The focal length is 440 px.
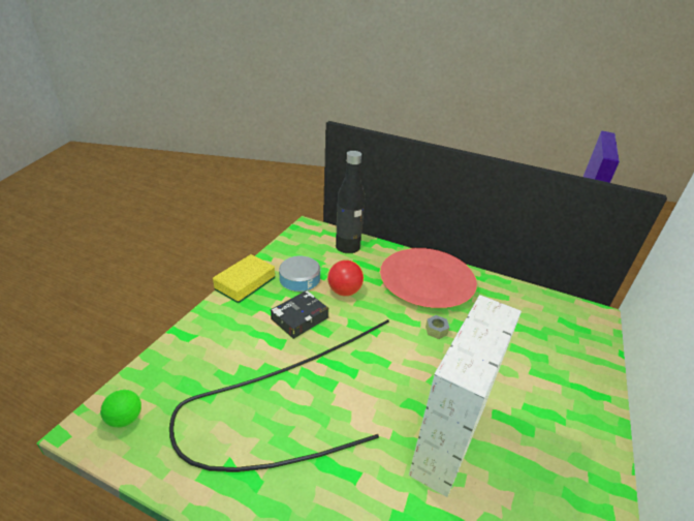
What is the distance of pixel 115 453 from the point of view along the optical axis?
1.972 feet

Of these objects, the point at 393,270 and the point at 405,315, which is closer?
the point at 405,315

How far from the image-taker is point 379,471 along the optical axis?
594 mm

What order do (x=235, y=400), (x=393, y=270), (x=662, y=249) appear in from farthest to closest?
(x=393, y=270)
(x=662, y=249)
(x=235, y=400)

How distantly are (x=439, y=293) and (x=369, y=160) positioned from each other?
42.3 cm

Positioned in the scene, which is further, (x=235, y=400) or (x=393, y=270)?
(x=393, y=270)

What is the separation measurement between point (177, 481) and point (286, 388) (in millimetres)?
194

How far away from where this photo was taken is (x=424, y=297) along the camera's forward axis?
89.5 centimetres

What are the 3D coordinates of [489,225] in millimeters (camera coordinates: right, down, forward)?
(359, -87, 1087)

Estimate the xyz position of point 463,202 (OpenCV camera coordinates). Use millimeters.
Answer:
(292, -146, 1085)

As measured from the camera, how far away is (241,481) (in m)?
0.58

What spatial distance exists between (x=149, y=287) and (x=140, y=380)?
5.297 ft

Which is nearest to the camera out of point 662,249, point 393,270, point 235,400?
point 235,400

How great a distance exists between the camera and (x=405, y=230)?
3.938 feet

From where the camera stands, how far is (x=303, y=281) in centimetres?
87.5

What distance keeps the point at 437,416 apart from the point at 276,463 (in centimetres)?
23.7

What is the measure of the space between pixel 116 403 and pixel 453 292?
63.1 cm

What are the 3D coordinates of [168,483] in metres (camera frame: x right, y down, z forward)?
(-0.227, 0.286, 0.571)

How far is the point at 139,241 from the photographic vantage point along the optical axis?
8.196 feet

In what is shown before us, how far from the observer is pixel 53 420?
1.58 m

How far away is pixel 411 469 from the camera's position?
58.2 centimetres

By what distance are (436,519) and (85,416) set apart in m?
0.51
